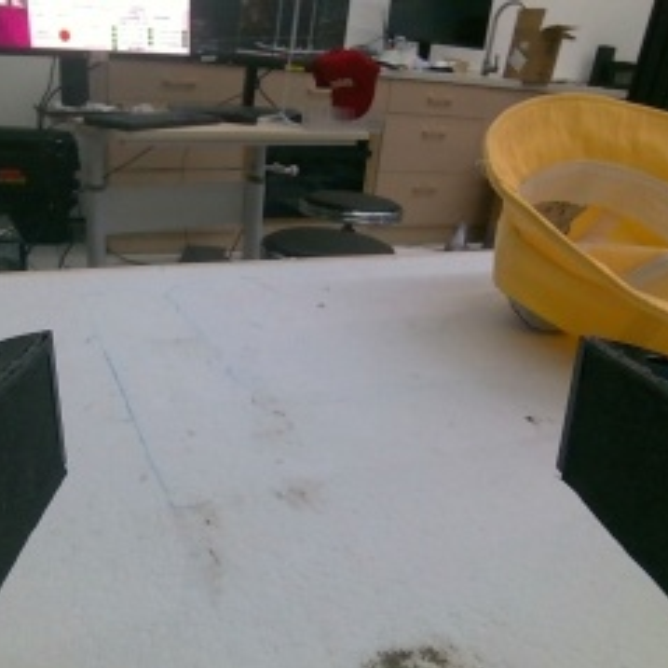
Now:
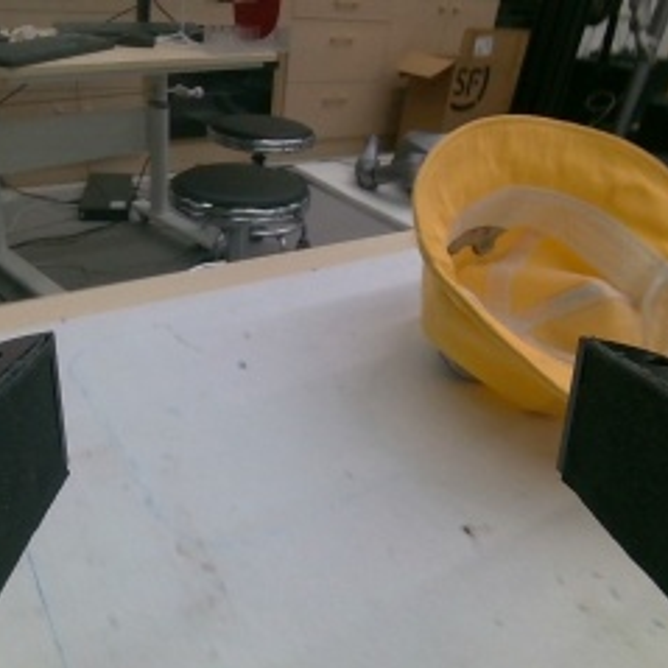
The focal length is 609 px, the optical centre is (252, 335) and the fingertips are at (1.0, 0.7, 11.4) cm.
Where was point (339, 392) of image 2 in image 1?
[410, 328]
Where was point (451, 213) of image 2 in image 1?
[523, 171]
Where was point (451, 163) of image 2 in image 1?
[522, 126]
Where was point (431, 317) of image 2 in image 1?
[501, 260]
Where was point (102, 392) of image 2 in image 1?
[192, 310]
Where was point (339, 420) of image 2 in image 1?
[408, 344]
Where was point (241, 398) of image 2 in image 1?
[319, 323]
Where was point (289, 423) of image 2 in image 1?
[361, 341]
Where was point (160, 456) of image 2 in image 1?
[243, 348]
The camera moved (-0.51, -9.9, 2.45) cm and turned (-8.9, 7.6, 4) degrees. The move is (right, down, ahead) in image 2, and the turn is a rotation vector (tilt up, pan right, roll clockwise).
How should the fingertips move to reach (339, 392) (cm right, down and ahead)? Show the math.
Match in image 1: (410, 328)
Lens distortion: small
Corrected for the turn = (410, 328) rotated by (8.9, -7.6, -4) degrees = (324, 226)
Parallax in y = 226 - 392 = -166 px
Pixels from centre = 226 - 335 = -109 px
Depth = (focal length × move down - pixels from centre × move ahead) / parallax = (609 × (-9.9) - (-109) × 2.45) / (-166) = (-6029.1 - (-267.05)) / (-166) = -5762.05 / (-166) = 34.7 cm
Right of the camera = (x - centre x) × depth / focal length = (339 - 252) × 34.7 / 609 = 5.0 cm
Down from the camera = (y - centre y) × depth / focal length = (392 - 335) × 34.7 / 609 = 3.2 cm
Offset = (right, down, depth) - fingertips = (5.0, 3.2, 34.7) - (1.0, 0.7, 11.4) = (4.0, 2.5, 23.3) cm
Between the fingers? no
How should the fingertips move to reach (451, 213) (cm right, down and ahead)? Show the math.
Match in image 1: (523, 171)
Lens distortion: small
Corrected for the turn = (523, 171) rotated by (8.9, -7.6, -4) degrees = (428, 59)
Parallax in y = 59 - 213 = -154 px
Pixels from centre = 59 - 335 = -276 px
Depth = (focal length × move down - pixels from centre × move ahead) / parallax = (609 × (-9.9) - (-276) × 2.45) / (-154) = (-6029.1 - (-676.2)) / (-154) = -5352.9 / (-154) = 34.8 cm
Right of the camera = (x - centre x) × depth / focal length = (451 - 252) × 34.8 / 609 = 11.4 cm
Down from the camera = (y - centre y) × depth / focal length = (213 - 335) × 34.8 / 609 = -7.0 cm
Offset = (right, down, depth) - fingertips = (11.4, -7.0, 34.8) - (1.0, 0.7, 11.4) = (10.4, -7.7, 23.4) cm
Between the fingers? no
